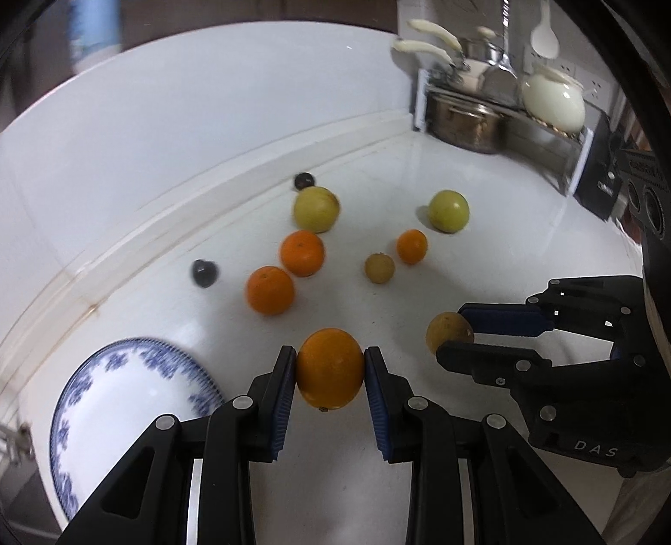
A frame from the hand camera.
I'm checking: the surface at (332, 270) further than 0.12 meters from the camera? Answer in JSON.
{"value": true}
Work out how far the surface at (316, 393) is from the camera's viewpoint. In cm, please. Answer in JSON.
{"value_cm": 10.3}
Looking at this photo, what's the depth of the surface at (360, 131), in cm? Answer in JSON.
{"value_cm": 44.1}
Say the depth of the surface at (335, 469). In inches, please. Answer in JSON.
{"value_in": 5.1}
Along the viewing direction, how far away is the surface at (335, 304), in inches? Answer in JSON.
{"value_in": 8.6}
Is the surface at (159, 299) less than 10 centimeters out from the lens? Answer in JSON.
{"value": false}
